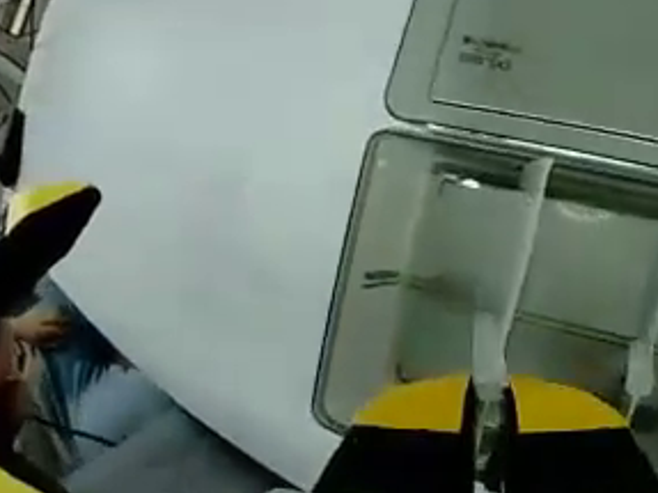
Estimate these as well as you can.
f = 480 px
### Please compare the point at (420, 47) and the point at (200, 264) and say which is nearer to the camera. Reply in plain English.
Should be the point at (420, 47).

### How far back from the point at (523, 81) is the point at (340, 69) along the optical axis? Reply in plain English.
The point at (340, 69) is 8.5 centimeters farther back.

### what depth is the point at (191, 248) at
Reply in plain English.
It's 30.1 centimeters away.

